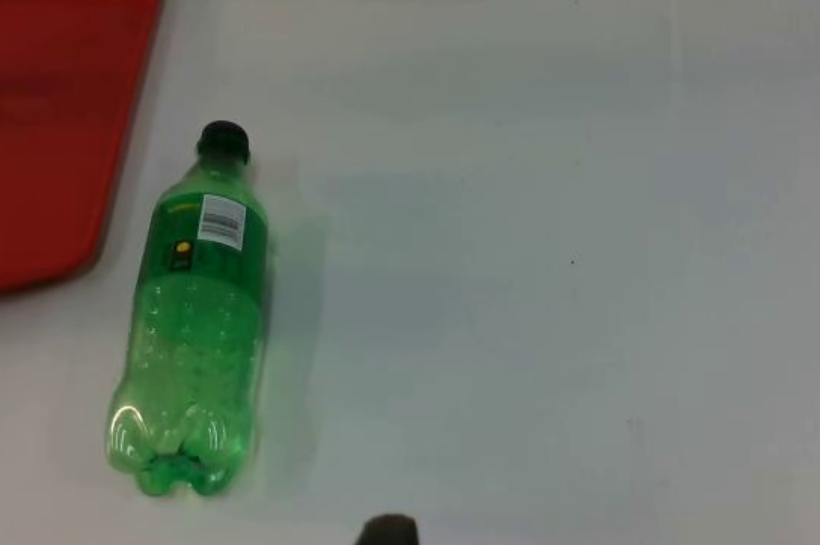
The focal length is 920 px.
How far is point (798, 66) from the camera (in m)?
0.641
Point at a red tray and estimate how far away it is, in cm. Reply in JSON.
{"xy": [67, 9], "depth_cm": 72.5}
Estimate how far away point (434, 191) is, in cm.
57.7
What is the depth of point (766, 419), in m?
0.459
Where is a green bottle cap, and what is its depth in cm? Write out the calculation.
Position in the image: (225, 137)
Endpoints: (201, 135), (247, 144)
Size in pixels = sqrt((247 - 201)^2 + (144 - 135)^2) = 47 px
Real size ≈ 2.7 cm
Distance = focal length * real size / size in pixels = 920 * 2.7 / 47 = 52.9 cm
